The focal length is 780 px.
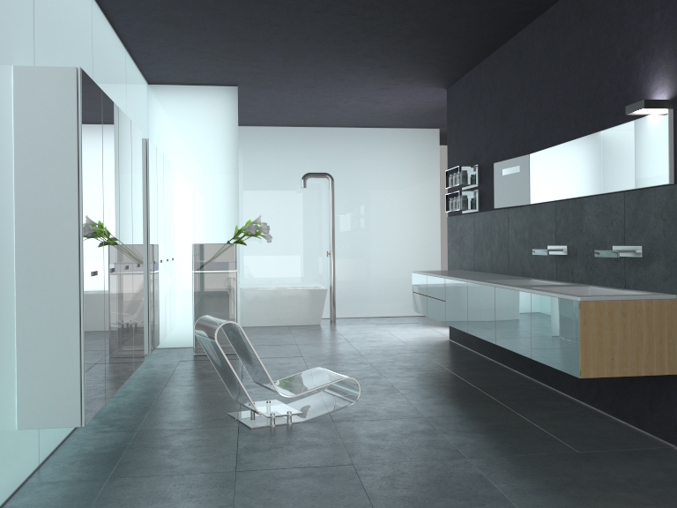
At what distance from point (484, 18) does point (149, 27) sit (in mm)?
3539

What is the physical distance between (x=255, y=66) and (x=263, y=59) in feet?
1.36

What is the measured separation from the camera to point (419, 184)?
51.2ft

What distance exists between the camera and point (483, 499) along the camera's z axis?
4441mm

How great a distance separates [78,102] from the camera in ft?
16.0

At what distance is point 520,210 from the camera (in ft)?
28.0

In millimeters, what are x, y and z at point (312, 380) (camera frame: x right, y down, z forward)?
(-221, 1089, 6761)

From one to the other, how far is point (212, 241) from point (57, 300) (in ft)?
21.4

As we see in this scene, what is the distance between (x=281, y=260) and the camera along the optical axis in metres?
15.3

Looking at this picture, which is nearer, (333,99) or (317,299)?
(333,99)

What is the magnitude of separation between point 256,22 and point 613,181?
407cm

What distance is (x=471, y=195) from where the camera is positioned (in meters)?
10.2

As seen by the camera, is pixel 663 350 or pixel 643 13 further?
pixel 643 13

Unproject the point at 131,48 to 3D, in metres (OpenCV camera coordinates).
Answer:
(-2.41, -2.41, 9.24)

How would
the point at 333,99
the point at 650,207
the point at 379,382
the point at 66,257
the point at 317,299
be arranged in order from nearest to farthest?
the point at 66,257 → the point at 650,207 → the point at 379,382 → the point at 333,99 → the point at 317,299

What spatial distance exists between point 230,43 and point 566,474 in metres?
6.25

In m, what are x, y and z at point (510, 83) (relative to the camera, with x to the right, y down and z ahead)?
(1.97, -1.95, 8.84)

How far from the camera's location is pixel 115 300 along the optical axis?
6055 millimetres

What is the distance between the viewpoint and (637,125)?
585 centimetres

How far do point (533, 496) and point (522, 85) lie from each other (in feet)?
17.1

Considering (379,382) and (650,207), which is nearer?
(650,207)

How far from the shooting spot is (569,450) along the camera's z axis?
5441 millimetres

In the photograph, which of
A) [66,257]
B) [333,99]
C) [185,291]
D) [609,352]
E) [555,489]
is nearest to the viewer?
[555,489]
